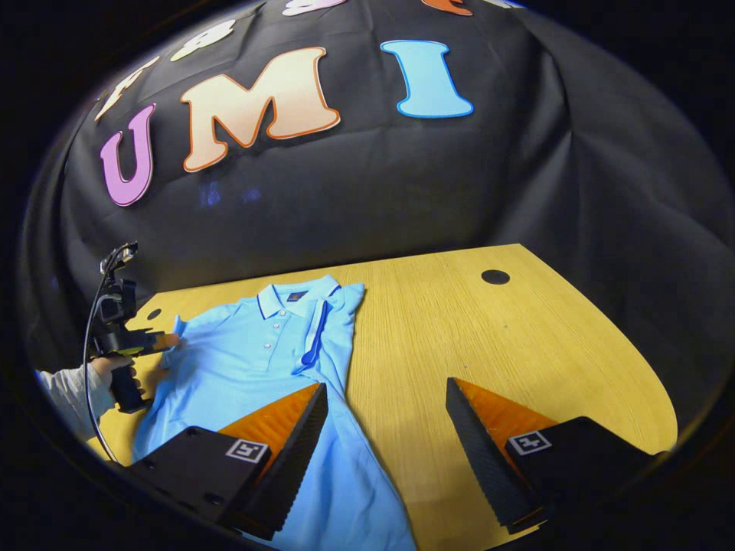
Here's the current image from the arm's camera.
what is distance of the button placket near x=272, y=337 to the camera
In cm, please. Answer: Roughly 35.5 cm.
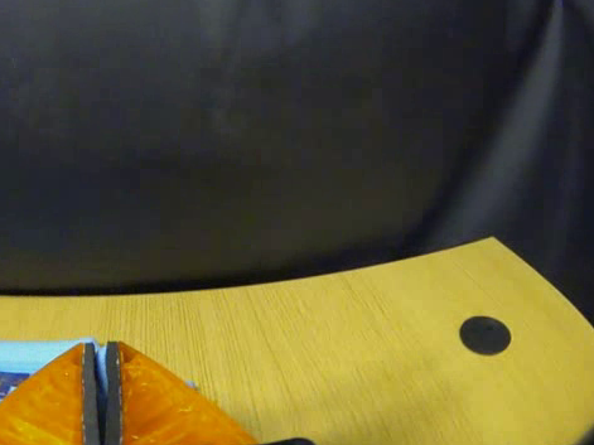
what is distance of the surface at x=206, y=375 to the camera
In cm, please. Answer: Roughly 26.0 cm.
